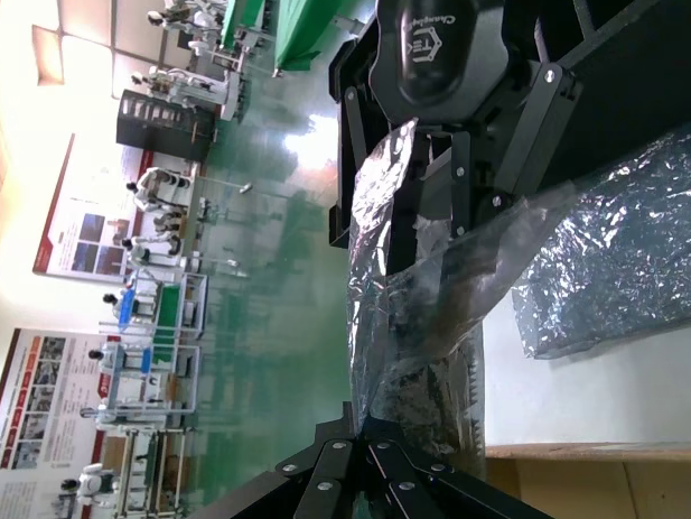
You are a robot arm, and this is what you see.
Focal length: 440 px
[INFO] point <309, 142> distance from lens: 379.9 cm
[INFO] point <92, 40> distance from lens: 674.6 cm
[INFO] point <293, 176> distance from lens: 403.2 cm
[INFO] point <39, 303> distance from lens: 661.5 cm
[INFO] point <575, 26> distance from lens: 39.0 cm
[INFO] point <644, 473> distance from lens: 36.5 cm
